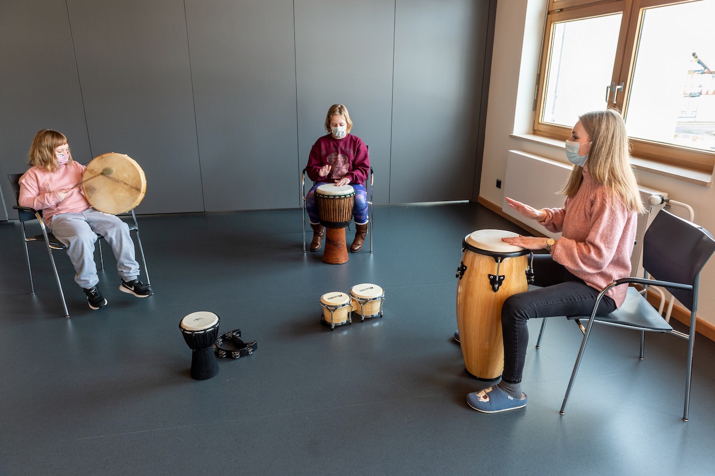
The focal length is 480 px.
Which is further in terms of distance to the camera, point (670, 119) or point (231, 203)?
point (231, 203)

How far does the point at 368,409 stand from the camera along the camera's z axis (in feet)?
6.61

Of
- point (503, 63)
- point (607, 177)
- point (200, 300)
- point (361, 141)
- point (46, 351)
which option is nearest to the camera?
point (607, 177)

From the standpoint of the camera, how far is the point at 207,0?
4.21 m

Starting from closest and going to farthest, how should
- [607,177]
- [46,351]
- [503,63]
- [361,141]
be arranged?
[607,177] → [46,351] → [361,141] → [503,63]

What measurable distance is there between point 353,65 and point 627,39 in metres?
2.31

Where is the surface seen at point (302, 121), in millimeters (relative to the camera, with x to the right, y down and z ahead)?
(-537, -1137, 4672)

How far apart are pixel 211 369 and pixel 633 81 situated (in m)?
3.30

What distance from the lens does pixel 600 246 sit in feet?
6.10

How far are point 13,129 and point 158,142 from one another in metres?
1.21

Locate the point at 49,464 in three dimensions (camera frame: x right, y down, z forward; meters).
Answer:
(-1.11, 0.82, 1.72)

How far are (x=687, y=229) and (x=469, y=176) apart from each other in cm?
340

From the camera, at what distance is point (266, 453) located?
1.78 metres

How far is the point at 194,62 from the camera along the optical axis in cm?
436

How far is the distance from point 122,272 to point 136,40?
2.38m

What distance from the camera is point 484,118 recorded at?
5031 mm

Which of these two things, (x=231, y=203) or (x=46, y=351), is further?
(x=231, y=203)

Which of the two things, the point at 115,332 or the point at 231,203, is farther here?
the point at 231,203

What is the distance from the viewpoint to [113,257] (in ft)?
12.1

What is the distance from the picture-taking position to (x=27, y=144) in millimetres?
4297

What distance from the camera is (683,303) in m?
1.85

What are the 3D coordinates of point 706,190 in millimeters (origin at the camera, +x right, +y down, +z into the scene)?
(1869, -253, 2564)

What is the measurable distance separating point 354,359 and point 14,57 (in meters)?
4.01
